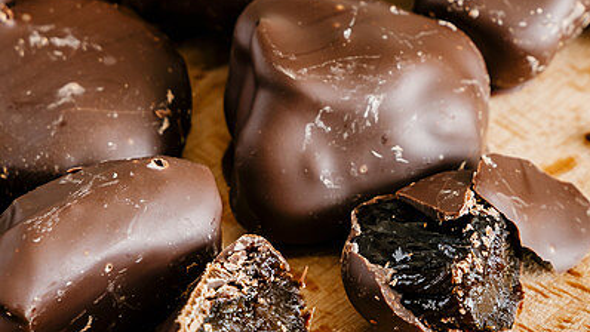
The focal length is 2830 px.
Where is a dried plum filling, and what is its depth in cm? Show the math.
Pixel: (446, 264)
Endpoints: (356, 214), (519, 307)
Size in pixels = sqrt((519 - 356)**2 + (307 - 214)**2) = 188 px
Actual size ~ 2.7 cm
Distance = focal length * actual size / size in pixels = 2830 * 2.7 / 188 = 40.6 cm
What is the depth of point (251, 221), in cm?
42.6
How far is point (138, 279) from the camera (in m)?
0.41
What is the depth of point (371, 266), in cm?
40.6
